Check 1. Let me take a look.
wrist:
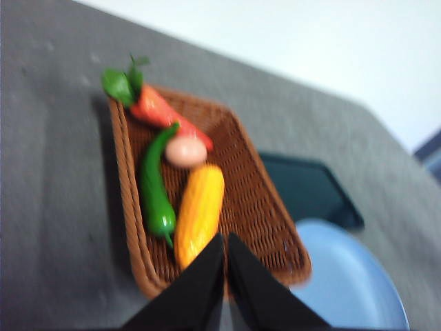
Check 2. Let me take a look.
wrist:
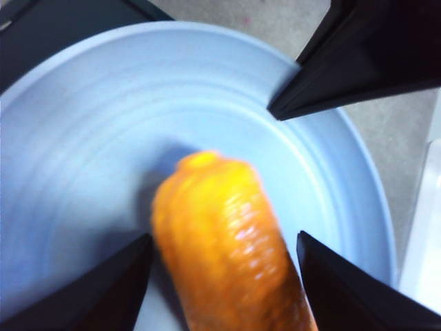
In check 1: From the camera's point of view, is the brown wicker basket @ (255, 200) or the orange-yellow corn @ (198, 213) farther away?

the brown wicker basket

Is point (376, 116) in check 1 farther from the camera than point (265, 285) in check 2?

yes

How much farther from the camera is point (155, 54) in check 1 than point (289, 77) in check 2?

48.8 centimetres

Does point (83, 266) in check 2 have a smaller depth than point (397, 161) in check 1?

yes

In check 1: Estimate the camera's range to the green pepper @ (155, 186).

approx. 33.8 centimetres

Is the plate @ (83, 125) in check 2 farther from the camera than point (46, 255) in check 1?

no

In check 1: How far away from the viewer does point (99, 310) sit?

approx. 27.6 centimetres

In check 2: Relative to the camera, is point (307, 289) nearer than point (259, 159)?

yes

